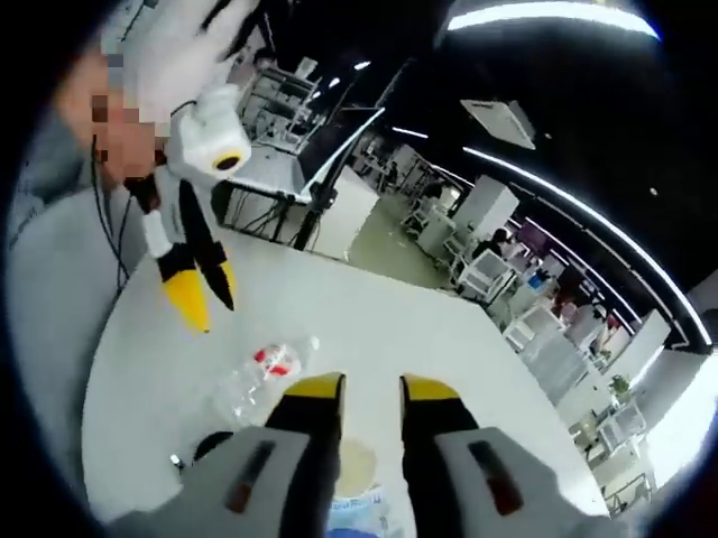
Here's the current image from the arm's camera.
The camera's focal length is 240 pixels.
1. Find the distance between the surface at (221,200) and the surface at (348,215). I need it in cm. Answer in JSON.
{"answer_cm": 123}
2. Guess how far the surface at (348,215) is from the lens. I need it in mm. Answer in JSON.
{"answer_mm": 2025}
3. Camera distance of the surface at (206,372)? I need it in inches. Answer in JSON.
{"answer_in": 9}
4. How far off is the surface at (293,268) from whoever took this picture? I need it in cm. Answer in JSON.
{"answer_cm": 51}
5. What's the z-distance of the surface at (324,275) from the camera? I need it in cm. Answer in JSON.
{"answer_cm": 56}
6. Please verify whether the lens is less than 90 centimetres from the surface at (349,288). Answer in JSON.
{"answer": true}
